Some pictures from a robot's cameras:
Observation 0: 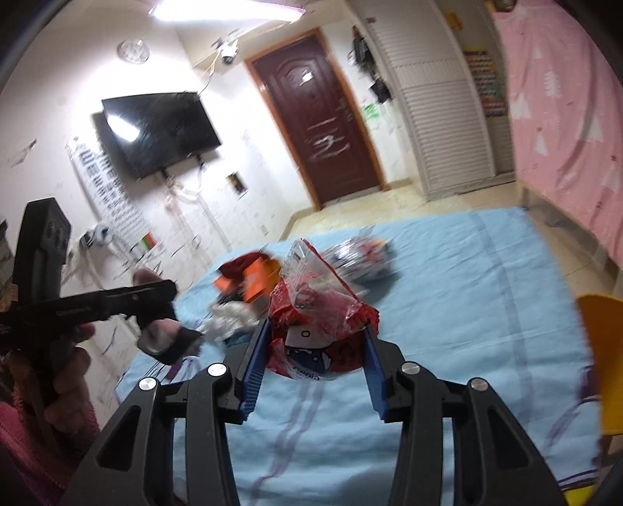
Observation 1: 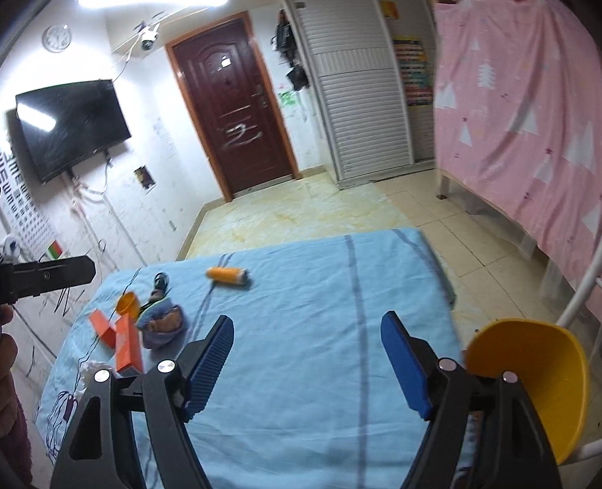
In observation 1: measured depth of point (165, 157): 197.6 cm
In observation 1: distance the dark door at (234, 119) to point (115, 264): 186.2 cm
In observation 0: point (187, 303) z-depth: 39.9 cm
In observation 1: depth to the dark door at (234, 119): 222.1 cm
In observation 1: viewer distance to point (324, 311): 20.3 cm
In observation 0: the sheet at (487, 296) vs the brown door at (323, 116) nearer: The sheet
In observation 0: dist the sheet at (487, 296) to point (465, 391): 15.3 cm
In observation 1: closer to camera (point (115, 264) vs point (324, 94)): Point (115, 264)
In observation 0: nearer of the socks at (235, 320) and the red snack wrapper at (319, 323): The red snack wrapper
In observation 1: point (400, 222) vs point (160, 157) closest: Point (400, 222)
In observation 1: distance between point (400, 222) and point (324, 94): 115.9 cm
